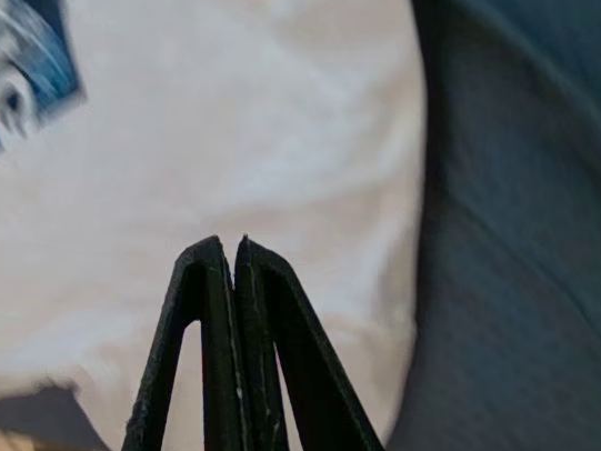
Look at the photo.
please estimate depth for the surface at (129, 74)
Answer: ~37.0cm
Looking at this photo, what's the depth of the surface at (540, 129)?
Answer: ~27.0cm
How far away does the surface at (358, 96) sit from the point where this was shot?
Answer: ~29.6cm
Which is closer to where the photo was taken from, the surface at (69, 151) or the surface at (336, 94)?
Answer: the surface at (336, 94)
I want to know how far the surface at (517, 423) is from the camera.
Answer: ~29.2cm
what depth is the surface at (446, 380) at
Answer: ~30.3cm
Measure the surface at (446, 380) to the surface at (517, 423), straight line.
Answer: ~3.1cm
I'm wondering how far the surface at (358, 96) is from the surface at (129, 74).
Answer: ~13.6cm
